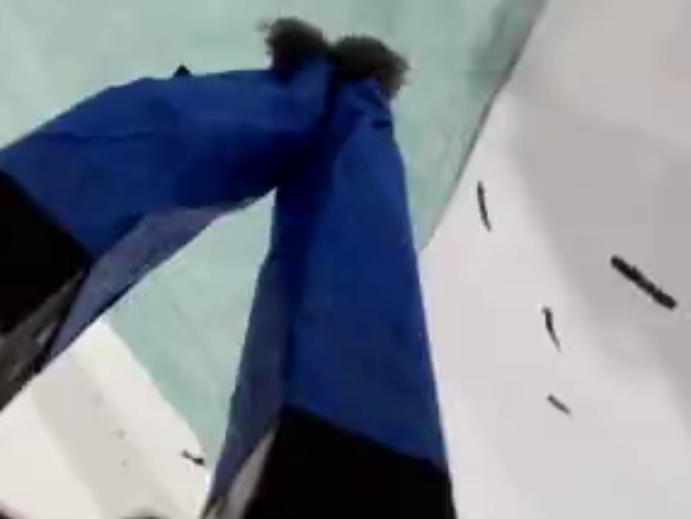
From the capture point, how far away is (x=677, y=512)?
27.0 cm

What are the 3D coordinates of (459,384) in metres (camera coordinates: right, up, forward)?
(0.028, -0.031, 0.303)

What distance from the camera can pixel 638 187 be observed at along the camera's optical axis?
0.852 ft

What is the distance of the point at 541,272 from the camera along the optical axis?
0.922 feet

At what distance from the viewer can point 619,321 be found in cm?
27.0

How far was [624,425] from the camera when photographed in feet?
0.900

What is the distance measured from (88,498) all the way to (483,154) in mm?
201

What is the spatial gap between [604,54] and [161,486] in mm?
205

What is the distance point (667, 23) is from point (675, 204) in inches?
1.51

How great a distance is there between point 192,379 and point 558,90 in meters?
0.156

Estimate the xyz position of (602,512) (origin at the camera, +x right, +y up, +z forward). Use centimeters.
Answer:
(5.8, -5.7, 28.2)

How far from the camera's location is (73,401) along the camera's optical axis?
0.406m

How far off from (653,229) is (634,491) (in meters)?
0.060

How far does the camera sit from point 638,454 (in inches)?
10.76

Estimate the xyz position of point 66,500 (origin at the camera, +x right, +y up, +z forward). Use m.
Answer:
(-0.096, -0.083, 0.416)

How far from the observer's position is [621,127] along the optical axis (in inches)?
10.23

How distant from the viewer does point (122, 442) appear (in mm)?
393

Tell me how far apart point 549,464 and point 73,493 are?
19.0 centimetres
